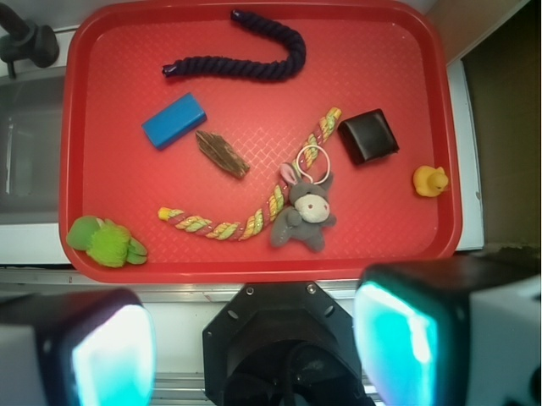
Operator: Straight-line distance, the red tray seen at [254, 271] to the blue block seen at [173, 119]? Answer in meters. Return JSON.
Robot: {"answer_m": 0.172}
Operator: To pick up the wood chip, how wide is it across? Answer in meters. Return JSON.
Robot: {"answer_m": 0.025}
Operator: How wide is the blue block, for grasping purposes? Answer in meters. Return JSON.
Robot: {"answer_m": 0.031}
Operator: Give the true size of the wood chip along its longest axis. Answer in meters. Return JSON.
Robot: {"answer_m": 0.066}
Operator: Let me know the length of the blue block. Answer in meters. Return JSON.
Robot: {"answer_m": 0.062}
Operator: Depth estimate for the red tray, please. Answer in meters. Return JSON.
Robot: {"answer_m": 0.273}
